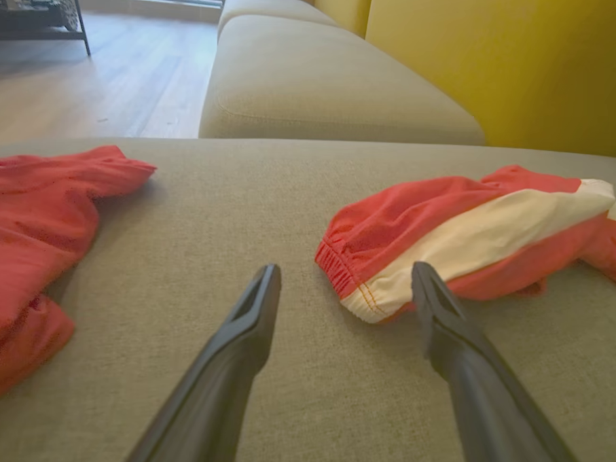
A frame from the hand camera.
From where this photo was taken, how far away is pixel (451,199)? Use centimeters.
18.2cm

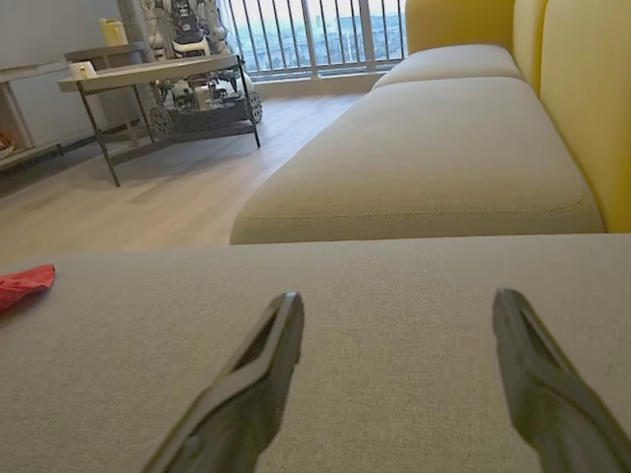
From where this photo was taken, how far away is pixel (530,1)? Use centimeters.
169.2cm

